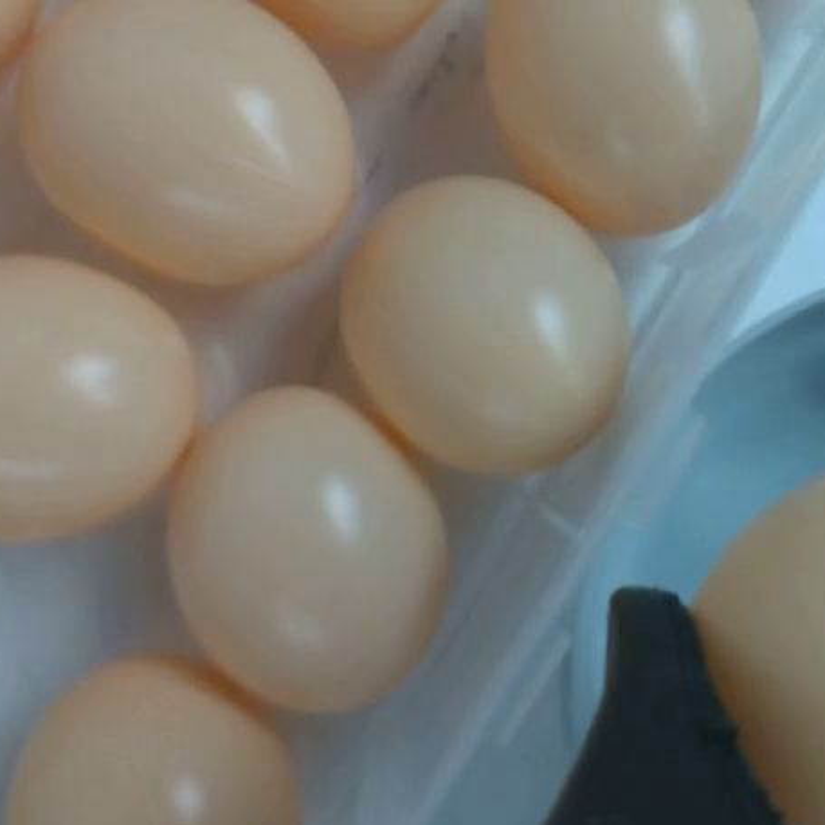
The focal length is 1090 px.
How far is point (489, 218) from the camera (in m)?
0.18
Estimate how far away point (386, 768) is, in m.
0.22
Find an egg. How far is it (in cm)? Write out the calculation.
Position in the image: (627, 99)
Endpoints: (498, 117), (757, 117)
Span in pixels = 757 - 498 = 259 px
Actual span ≈ 4.2 cm
Distance = focal length * actual span / span in pixels = 1090 * 4.2 / 259 = 17.7 cm
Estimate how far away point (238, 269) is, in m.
0.18
